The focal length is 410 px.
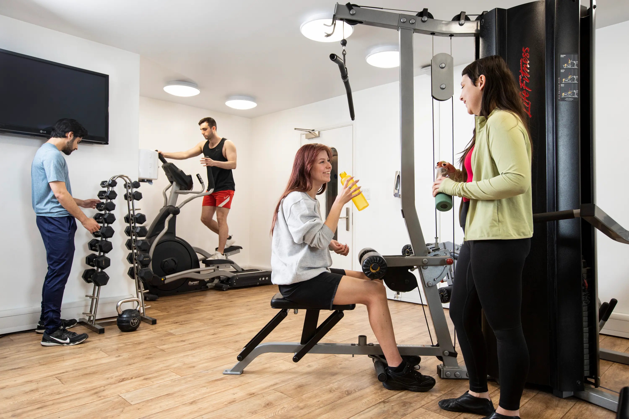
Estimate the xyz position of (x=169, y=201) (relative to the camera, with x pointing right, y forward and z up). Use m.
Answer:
(-1.54, 4.40, 0.09)

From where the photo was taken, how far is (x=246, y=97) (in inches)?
199

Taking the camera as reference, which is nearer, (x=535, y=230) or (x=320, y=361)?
(x=535, y=230)

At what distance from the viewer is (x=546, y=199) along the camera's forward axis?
1.88 m

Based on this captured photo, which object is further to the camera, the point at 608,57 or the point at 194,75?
the point at 194,75

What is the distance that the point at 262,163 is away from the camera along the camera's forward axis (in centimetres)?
598

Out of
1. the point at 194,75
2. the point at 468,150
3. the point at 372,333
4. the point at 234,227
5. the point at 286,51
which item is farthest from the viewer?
the point at 234,227

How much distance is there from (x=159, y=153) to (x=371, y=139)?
2223 mm

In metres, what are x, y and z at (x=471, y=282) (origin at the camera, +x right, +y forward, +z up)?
(0.60, 1.58, -0.28)

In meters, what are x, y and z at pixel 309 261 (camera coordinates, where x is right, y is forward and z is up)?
(-0.02, 1.87, -0.24)

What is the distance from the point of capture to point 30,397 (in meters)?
1.84

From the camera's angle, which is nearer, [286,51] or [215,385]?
[215,385]

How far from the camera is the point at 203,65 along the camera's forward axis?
4004 mm

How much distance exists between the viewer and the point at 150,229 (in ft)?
13.8

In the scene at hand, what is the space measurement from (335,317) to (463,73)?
1.18 meters

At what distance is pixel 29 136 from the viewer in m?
2.99

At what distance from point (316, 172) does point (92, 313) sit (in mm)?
2149

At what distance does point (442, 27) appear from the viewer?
2.02 metres

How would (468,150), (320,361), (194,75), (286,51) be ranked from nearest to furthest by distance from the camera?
(468,150)
(320,361)
(286,51)
(194,75)

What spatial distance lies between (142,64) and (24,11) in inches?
46.7

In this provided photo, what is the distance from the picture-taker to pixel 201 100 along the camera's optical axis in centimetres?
523

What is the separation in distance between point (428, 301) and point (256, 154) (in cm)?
447

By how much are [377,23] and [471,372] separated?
1626 millimetres
